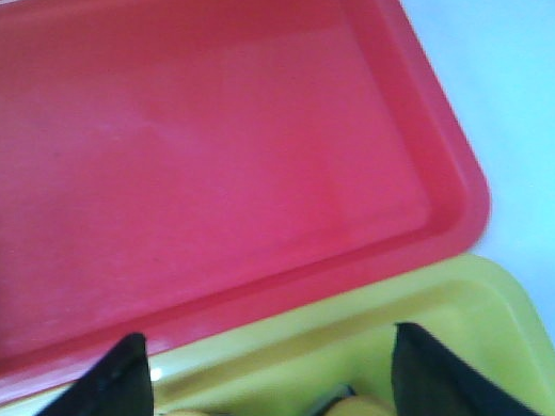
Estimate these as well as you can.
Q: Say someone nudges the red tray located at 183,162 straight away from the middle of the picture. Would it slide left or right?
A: left
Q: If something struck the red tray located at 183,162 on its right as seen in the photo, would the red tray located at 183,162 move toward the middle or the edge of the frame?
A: the edge
